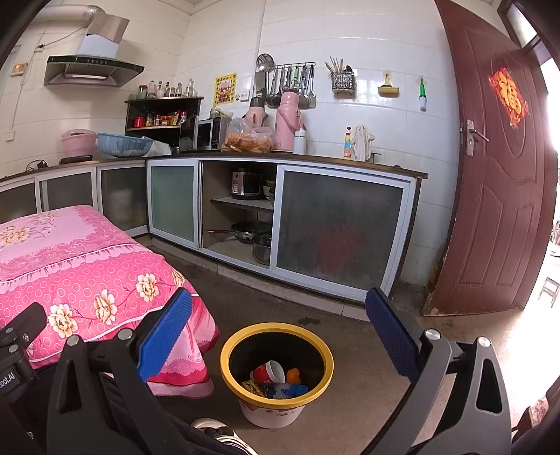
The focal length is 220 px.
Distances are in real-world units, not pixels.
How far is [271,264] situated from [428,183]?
3.658 feet

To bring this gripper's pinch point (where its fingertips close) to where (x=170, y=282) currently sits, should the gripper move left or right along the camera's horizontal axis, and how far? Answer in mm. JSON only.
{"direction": "left", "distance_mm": 203}

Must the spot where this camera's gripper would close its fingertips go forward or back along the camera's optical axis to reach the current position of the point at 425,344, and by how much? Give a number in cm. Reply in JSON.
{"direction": "back", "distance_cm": 6.8}

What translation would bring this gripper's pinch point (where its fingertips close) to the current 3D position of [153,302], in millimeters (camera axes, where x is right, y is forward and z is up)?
(-222, 184, -95)

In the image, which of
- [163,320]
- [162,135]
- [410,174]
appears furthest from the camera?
[162,135]

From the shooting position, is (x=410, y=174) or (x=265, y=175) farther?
(x=265, y=175)

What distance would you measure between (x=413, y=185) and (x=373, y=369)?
75.5cm

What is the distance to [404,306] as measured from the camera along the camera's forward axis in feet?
3.502

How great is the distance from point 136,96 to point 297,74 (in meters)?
1.571

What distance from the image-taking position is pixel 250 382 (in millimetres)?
511

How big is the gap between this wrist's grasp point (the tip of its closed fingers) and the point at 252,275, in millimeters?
1071

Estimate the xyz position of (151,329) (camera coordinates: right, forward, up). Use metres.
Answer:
(-0.054, 0.071, -0.043)

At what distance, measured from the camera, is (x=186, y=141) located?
1.393 m

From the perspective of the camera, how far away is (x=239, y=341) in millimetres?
505

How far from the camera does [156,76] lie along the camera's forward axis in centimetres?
160.3

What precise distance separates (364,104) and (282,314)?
4.524 feet

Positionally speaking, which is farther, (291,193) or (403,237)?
(291,193)

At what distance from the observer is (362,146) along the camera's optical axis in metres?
1.019

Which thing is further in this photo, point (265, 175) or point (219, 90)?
point (219, 90)

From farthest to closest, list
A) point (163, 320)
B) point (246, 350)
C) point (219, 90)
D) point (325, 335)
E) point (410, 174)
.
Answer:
point (219, 90) → point (325, 335) → point (410, 174) → point (246, 350) → point (163, 320)

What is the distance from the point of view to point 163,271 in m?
0.349

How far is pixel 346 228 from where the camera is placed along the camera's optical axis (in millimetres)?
912

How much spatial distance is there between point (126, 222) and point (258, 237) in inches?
42.79

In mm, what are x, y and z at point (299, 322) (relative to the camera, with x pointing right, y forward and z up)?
(93, 965, -454)

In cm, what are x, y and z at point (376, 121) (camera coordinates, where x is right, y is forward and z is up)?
(63.3, 118.5, 69.8)

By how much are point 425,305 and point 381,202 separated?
0.712 metres

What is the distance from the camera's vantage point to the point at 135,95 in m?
1.470
